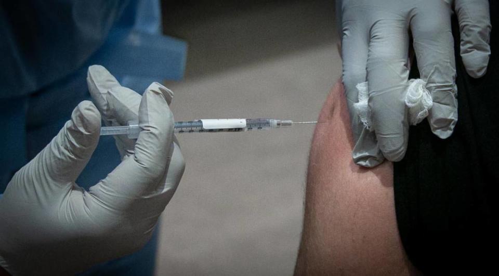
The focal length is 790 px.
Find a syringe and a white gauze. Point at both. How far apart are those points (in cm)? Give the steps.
Syringe: at (206, 127), depth ≈ 45.5 cm
White gauze: at (411, 101), depth ≈ 42.9 cm
Difference across the image ≈ 11.4 cm
Depth difference = 45.5 − 42.9 = 2.6 cm
Straight-line distance = √(difference across the image² + depth difference²) = √(11.4² + 2.6²) = 11.7 cm
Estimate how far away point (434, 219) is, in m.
0.418
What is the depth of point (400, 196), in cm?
42.6
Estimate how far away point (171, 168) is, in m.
0.444
